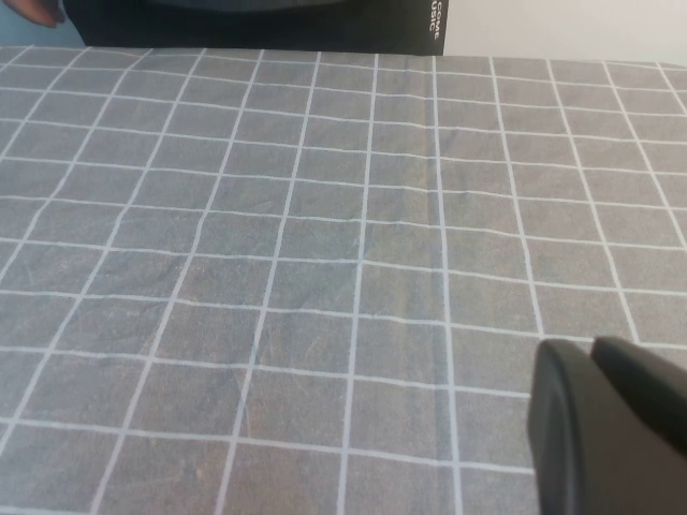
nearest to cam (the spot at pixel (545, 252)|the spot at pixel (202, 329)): The spot at pixel (202, 329).
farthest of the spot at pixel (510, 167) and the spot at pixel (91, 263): The spot at pixel (510, 167).
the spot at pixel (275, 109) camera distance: 60.0 cm.
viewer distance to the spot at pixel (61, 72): 63.3 cm.
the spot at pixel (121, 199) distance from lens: 48.5 cm.
